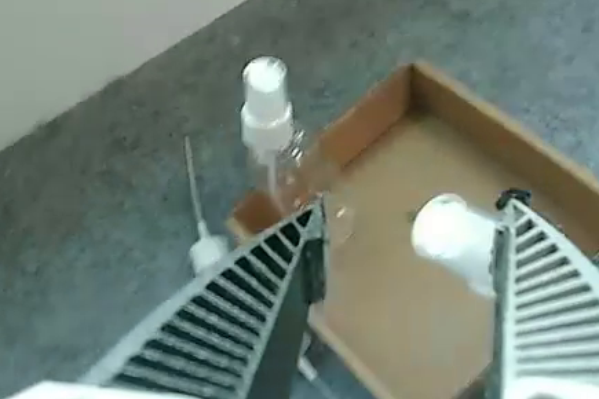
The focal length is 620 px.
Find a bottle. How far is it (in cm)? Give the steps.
Position in the image: (291, 168)
Edges: (252, 173), (314, 143)
Size in the image = √((314 − 252)² + (173 − 143)²) = 69 px
True size ≈ 3.4 cm
Depth = focal length × true size ÷ size in the image = 620 × 3.4 ÷ 69 = 30.6 cm
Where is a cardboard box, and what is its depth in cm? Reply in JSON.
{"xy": [397, 317], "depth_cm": 33.9}
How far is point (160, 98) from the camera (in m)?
0.47
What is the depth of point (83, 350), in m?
0.37
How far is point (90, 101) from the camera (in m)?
0.49
